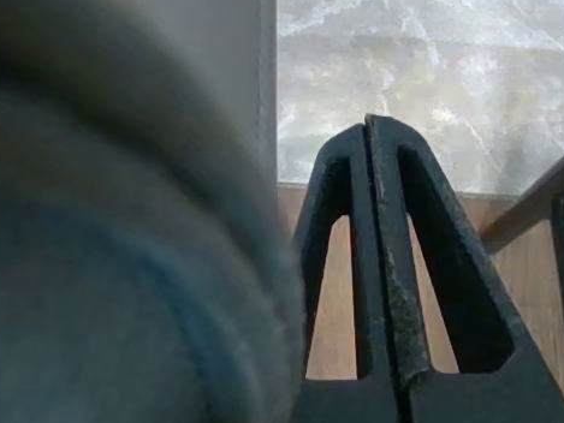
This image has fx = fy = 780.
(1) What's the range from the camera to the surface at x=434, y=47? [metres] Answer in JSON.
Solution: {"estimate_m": 1.010}
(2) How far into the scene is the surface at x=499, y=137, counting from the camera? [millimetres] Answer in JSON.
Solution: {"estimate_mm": 944}
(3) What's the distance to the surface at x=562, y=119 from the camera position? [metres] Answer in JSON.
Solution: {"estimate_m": 0.955}
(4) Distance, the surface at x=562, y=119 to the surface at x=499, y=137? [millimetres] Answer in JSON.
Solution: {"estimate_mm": 87}
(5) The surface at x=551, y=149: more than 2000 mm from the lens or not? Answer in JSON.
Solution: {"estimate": false}
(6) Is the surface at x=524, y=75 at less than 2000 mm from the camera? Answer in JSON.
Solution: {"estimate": true}
